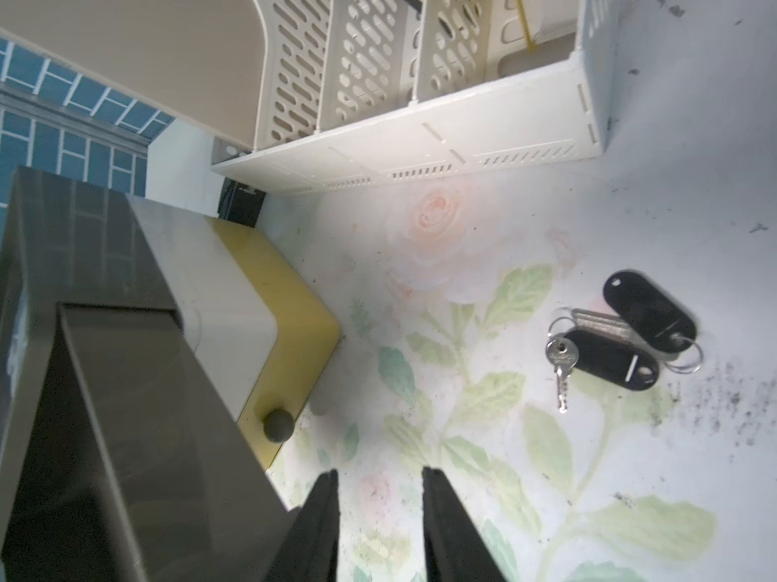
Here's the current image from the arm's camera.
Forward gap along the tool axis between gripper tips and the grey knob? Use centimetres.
16.7 cm
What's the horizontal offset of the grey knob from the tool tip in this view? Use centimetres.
Left by 8.8 cm
